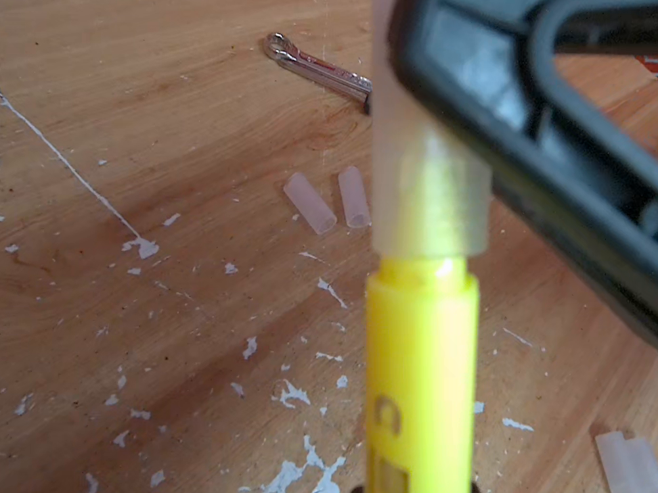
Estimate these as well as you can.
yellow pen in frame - Yes.
